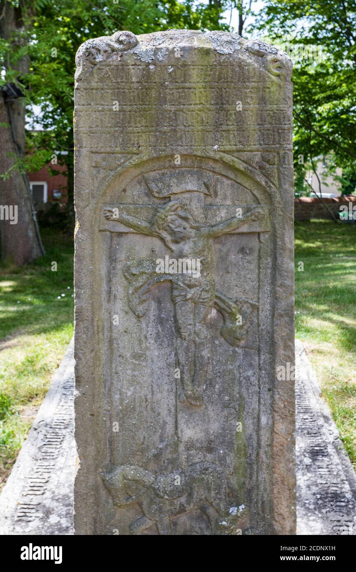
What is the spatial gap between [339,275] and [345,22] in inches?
334

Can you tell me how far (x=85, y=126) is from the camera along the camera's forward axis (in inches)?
115

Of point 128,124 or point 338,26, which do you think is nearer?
point 128,124

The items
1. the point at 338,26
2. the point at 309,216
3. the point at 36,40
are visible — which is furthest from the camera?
the point at 309,216

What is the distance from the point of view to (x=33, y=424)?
4797 millimetres

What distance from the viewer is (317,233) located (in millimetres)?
18156

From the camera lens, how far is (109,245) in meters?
3.04

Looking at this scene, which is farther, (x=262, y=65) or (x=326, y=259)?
(x=326, y=259)

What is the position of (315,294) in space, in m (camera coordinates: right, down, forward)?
(2.13, 0.12, 9.05)

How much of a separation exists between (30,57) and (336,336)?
8740mm

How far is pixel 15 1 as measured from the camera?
9.71 metres

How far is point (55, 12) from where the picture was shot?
37.1 feet

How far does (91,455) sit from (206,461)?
24.3 inches

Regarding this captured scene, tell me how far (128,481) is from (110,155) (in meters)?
1.71

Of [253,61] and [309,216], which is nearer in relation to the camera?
[253,61]

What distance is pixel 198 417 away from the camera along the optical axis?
3.15 m

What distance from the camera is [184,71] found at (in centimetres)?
287

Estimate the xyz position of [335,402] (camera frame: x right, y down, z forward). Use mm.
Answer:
(1379, 1016, 5129)

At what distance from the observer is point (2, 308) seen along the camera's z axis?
9.13 meters

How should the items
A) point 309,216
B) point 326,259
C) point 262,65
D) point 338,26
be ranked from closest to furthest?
point 262,65 < point 326,259 < point 338,26 < point 309,216

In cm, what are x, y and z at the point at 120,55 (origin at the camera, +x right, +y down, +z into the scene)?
(-28, -113, 288)

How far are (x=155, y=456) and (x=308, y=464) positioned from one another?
1.48 meters
